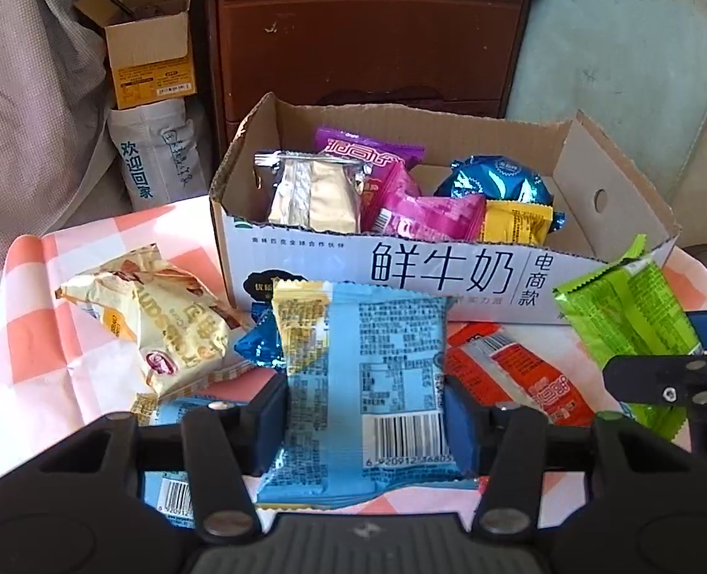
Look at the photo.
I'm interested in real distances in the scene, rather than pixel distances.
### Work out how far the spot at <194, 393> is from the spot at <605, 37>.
588 mm

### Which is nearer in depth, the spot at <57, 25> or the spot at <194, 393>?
the spot at <194, 393>

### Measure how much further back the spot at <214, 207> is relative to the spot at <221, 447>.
159 mm

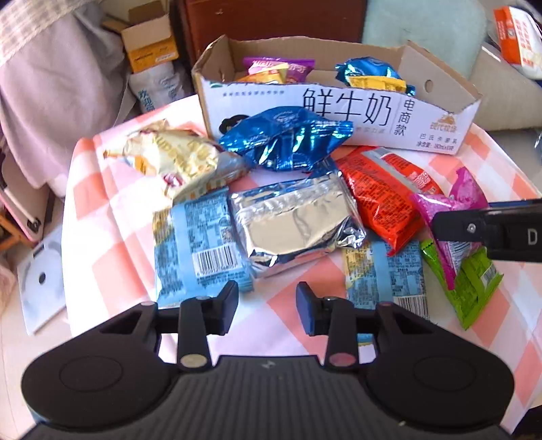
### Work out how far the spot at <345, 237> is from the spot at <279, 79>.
166 mm

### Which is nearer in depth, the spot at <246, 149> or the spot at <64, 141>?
the spot at <246, 149>

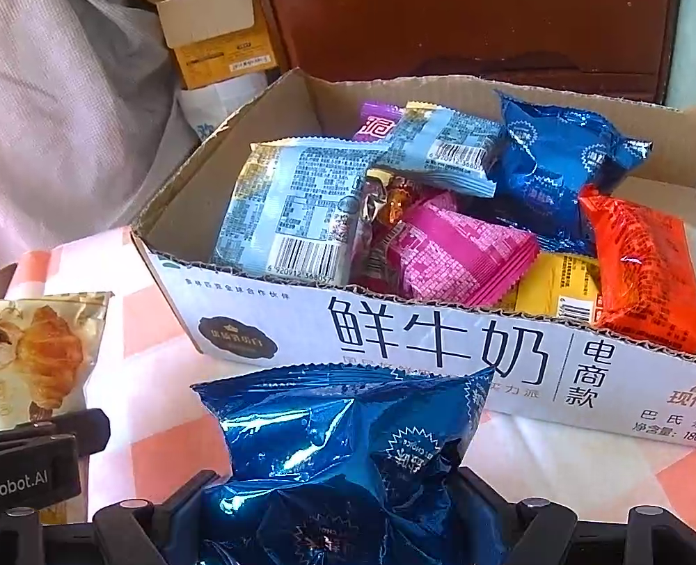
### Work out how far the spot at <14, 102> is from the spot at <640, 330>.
646 mm

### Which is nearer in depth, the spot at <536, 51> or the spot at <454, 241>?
the spot at <454, 241>

